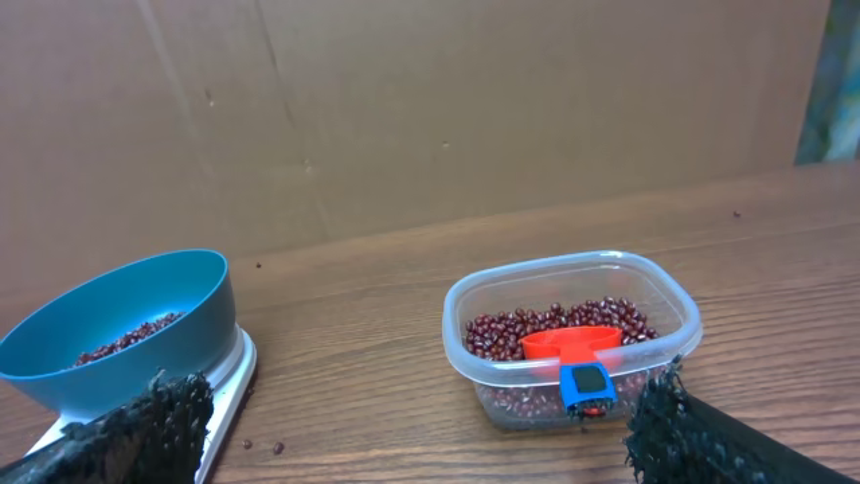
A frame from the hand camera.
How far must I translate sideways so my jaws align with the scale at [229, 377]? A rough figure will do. Around 17 cm left.
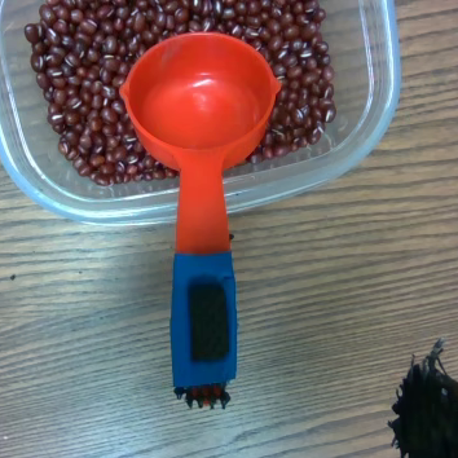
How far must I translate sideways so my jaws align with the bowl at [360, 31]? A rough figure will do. Around 7 cm right.
